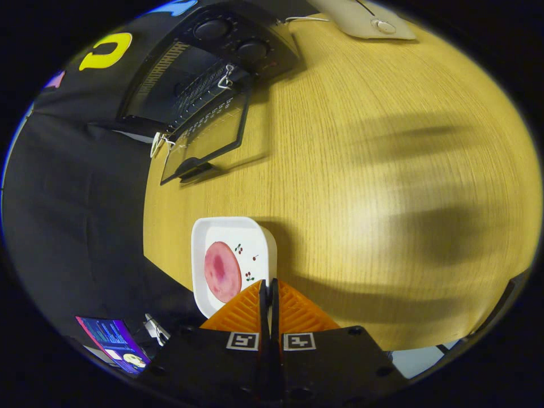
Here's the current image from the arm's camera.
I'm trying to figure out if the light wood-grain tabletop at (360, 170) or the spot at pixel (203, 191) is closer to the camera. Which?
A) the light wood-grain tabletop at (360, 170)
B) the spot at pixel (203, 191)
A) the light wood-grain tabletop at (360, 170)
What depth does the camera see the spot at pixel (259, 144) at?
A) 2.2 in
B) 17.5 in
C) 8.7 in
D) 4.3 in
C) 8.7 in
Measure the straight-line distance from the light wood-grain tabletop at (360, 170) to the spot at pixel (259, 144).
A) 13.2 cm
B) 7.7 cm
A) 13.2 cm
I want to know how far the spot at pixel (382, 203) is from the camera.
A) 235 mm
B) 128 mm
B) 128 mm
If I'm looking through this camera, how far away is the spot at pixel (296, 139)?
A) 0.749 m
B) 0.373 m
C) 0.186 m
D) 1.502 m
C) 0.186 m
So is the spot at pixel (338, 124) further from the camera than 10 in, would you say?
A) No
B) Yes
A) No
